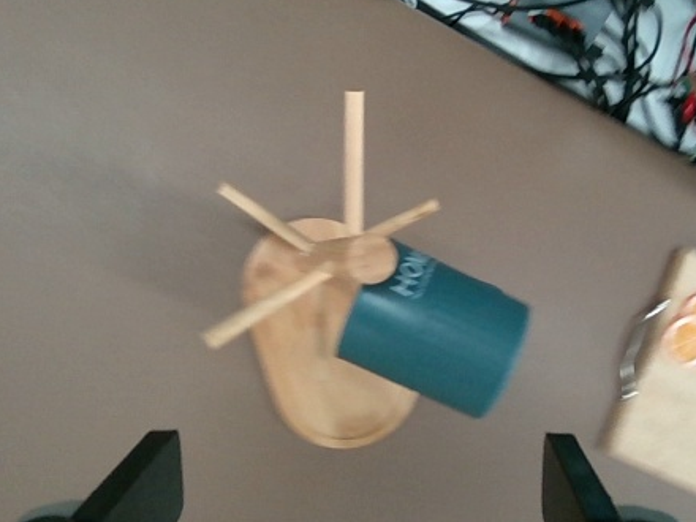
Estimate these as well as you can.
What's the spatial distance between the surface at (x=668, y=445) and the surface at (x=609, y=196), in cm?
About 27.6 cm apart.
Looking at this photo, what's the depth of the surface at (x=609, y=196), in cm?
64.2 cm.
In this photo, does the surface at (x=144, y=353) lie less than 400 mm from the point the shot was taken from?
No
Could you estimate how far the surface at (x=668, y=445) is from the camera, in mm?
Its depth is about 640 mm.
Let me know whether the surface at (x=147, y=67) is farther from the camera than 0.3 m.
Yes
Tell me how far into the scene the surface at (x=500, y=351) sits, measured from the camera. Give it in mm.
Roughly 337 mm.
